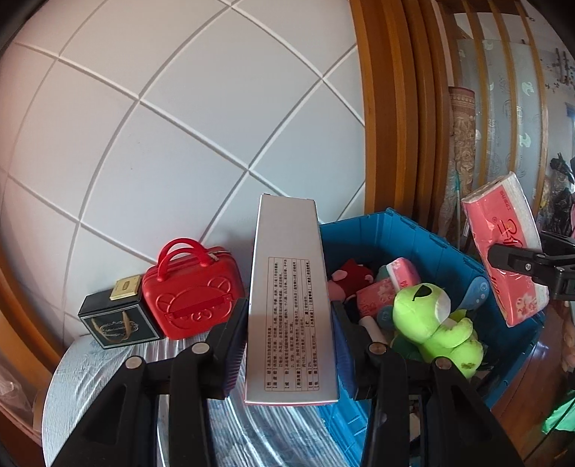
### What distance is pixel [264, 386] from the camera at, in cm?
7.2 cm.

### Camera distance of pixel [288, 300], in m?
0.097 m.

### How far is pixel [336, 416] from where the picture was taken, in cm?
21.9 cm.

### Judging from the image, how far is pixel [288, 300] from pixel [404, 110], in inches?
33.8 in.

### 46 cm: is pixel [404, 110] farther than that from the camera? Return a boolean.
True

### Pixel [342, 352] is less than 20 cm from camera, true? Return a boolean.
True

